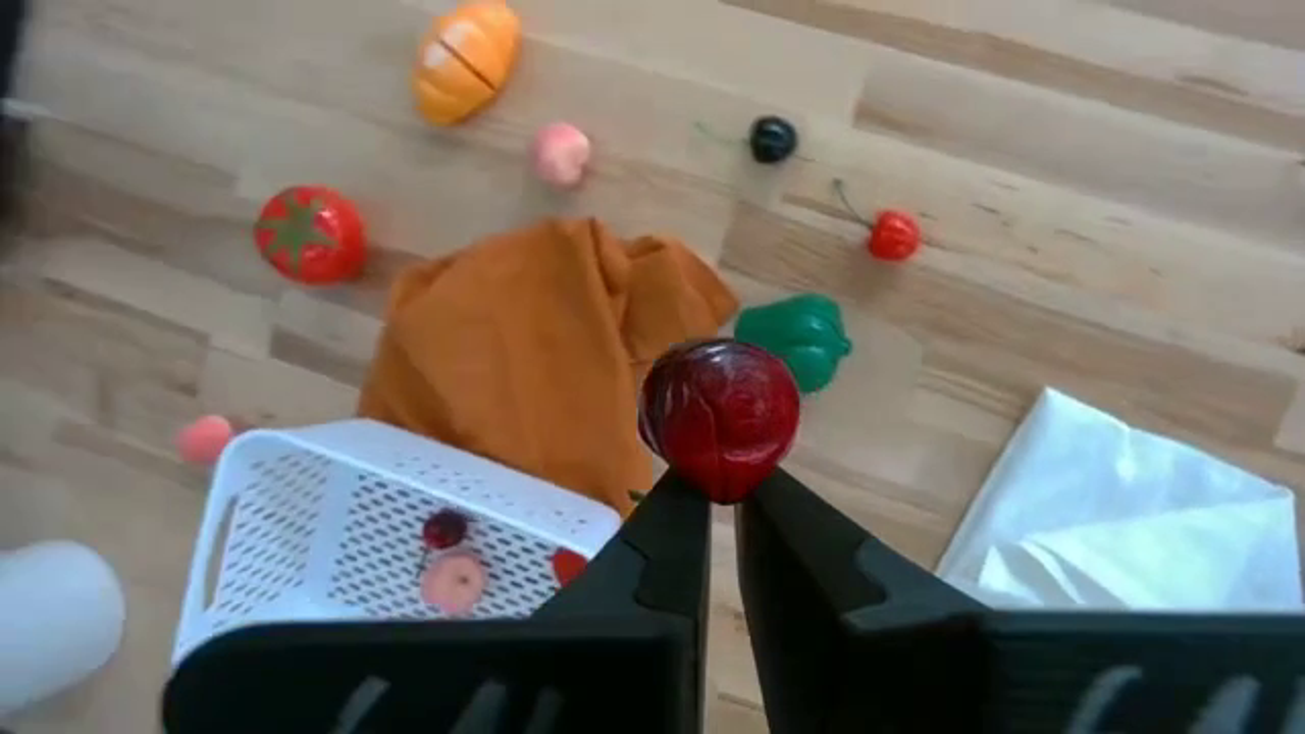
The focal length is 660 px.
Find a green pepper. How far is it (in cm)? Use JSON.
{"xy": [802, 335], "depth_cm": 31.4}
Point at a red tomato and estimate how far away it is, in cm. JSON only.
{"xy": [308, 233], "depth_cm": 34.8}
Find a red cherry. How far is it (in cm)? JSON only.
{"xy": [894, 237], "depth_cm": 32.7}
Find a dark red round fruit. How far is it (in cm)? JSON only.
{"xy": [718, 414], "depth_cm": 9.2}
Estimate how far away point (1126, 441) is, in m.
0.320
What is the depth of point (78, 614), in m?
0.404
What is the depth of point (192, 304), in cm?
40.9
